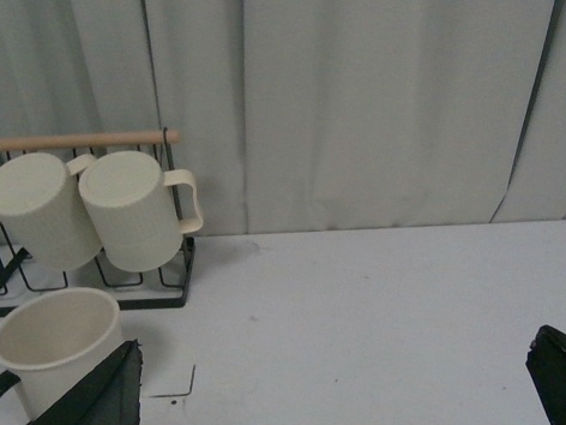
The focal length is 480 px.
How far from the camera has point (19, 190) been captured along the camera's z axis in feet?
1.372

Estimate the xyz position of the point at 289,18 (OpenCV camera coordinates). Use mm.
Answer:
(6, -194, 488)

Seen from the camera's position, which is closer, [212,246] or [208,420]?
[208,420]

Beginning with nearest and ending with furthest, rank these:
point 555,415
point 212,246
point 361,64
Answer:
1. point 555,415
2. point 361,64
3. point 212,246

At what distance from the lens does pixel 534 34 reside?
50.5 centimetres

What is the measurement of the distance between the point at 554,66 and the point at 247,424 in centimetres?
48.4

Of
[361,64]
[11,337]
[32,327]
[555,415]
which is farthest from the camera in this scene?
[361,64]

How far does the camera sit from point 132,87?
20.24 inches

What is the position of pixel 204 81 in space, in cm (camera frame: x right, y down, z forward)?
(-8.5, -14.1, 52.0)

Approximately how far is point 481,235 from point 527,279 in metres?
0.099

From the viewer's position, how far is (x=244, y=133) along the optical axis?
56.0 centimetres

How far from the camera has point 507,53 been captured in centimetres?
51.6

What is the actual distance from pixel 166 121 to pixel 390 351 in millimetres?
341

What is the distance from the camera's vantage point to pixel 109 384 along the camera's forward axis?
82mm

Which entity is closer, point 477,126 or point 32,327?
point 32,327

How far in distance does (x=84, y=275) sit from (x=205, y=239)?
0.525 feet

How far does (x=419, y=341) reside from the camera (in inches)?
18.19

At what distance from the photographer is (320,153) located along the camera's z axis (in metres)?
0.575

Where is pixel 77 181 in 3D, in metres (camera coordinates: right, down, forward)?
(-0.192, -0.028, 0.443)

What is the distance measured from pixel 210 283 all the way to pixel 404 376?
239 millimetres

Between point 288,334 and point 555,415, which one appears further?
point 288,334

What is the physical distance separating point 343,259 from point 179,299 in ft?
0.678

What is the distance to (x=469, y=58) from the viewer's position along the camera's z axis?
520mm
